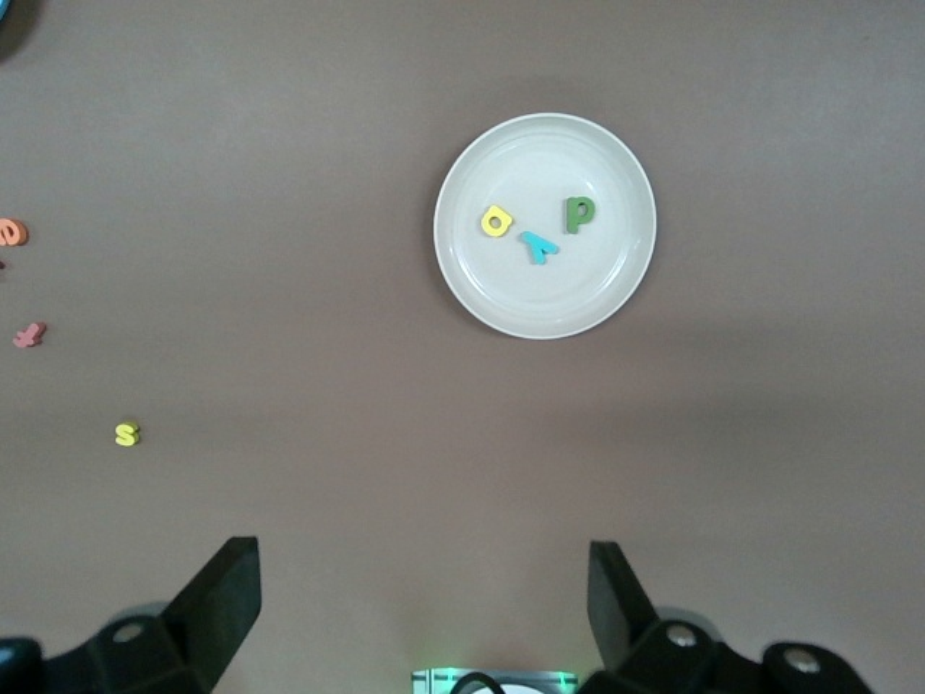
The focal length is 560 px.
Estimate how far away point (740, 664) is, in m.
0.104
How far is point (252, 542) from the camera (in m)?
0.147
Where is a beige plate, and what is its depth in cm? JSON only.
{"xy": [545, 288], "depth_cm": 53.3}
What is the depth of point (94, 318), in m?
0.559
